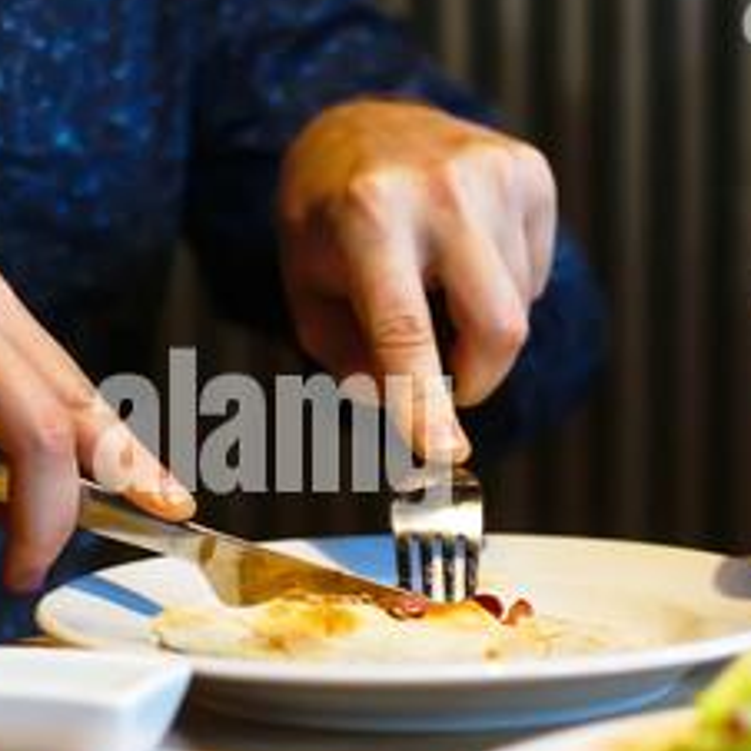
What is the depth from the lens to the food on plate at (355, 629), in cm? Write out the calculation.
Edges: (155, 635), (604, 635)
Real size across the line of sight ~ 18.1 cm
Size in the image = 604 - 155 = 449 px
Focal length ~ 2240 px
Distance from the camera = focal length * real size / size in the image = 2240 * 18.1 / 449 = 90.3 cm
